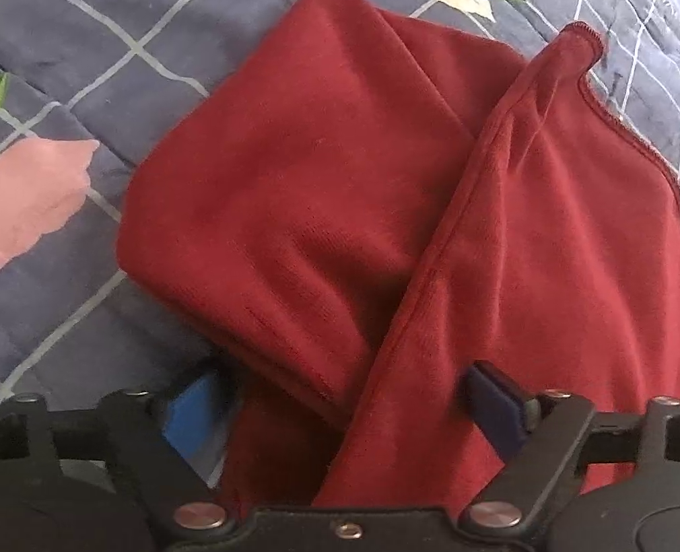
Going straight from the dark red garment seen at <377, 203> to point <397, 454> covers 0.080 m.
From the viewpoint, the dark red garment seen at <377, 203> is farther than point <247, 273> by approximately 0.024 m.
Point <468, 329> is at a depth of 0.154 m.
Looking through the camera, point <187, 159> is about 0.143 m away.
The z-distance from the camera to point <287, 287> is 0.145 m.
